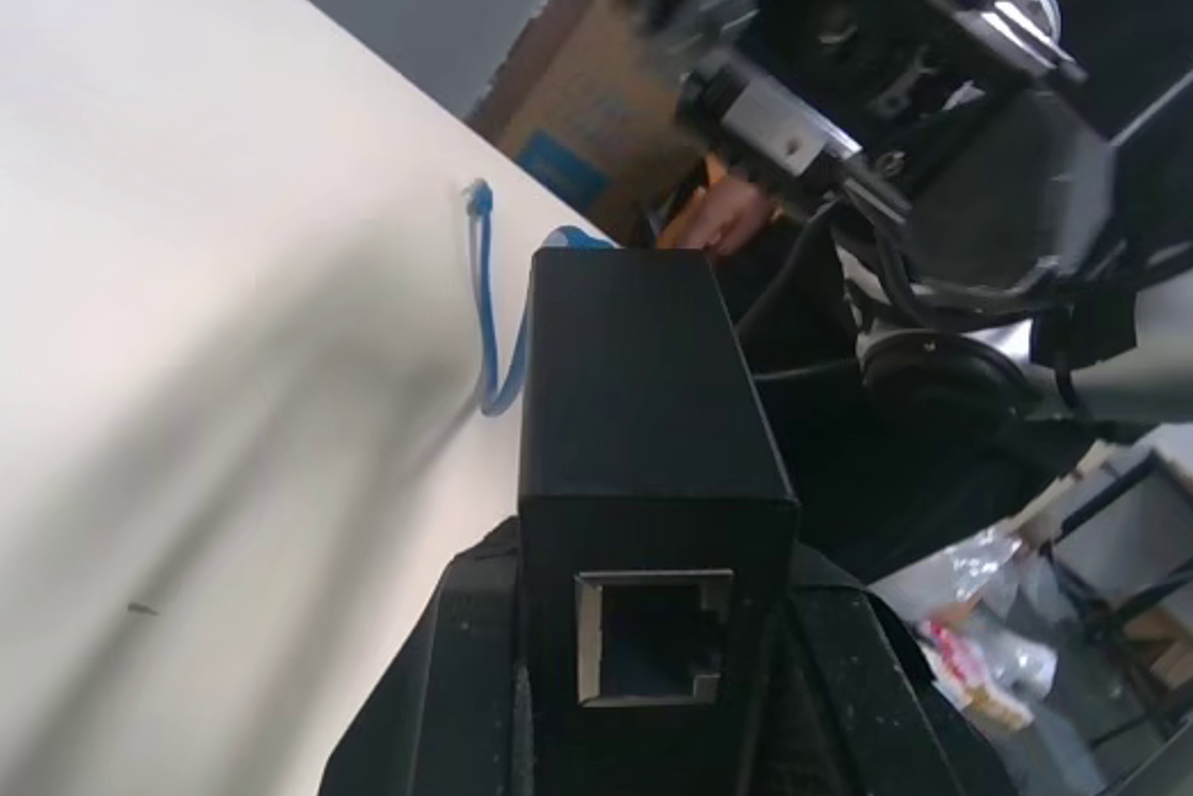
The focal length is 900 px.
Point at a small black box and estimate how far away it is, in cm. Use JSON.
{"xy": [655, 507], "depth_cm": 7.0}
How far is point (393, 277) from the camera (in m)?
0.378
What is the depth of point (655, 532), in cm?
7.0
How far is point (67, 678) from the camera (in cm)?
17.7
